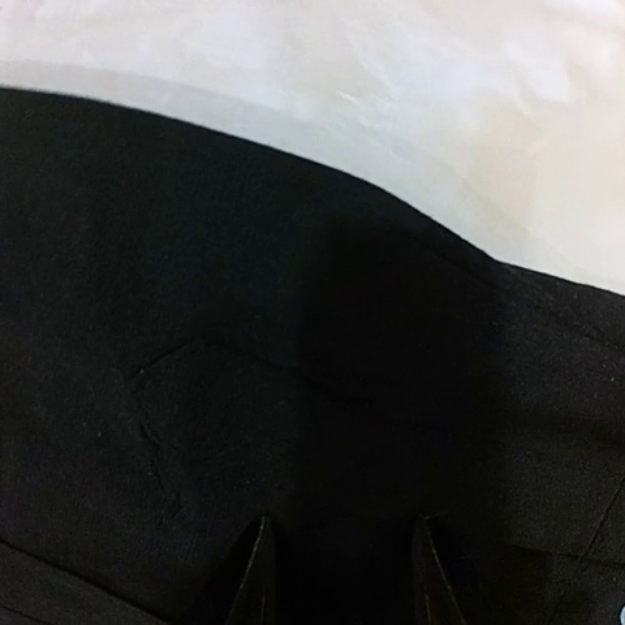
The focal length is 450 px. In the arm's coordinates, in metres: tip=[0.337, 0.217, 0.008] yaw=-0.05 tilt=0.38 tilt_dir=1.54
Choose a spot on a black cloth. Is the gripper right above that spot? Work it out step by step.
Black cloth: at (193, 332)
Spot straight below the gripper: (343, 539)
Error right in the picture ≈ -0.031 m
Error up in the picture ≈ 0.048 m
Picture right, in the arm's axes = (cos(yaw), sin(yaw)) = (cos(-0.05), sin(-0.05)) = (0.999, -0.050)
Picture up, in the arm's axes = (-sin(yaw), cos(yaw)) = (0.050, 0.999)
Move = error right × picture right + error up × picture up = -0.031 × (0.999, -0.050) + 0.048 × (0.050, 0.999) = (-0.029, 0.050) m
New position = tip + move = (0.337, 0.217) + (-0.029, 0.050) = (0.308, 0.267) m
Distance to move = √((-0.029)² + 0.050²) = 0.058 m
Lined up (within 0.02 m)? 0.058 ≥ 0.02, so no
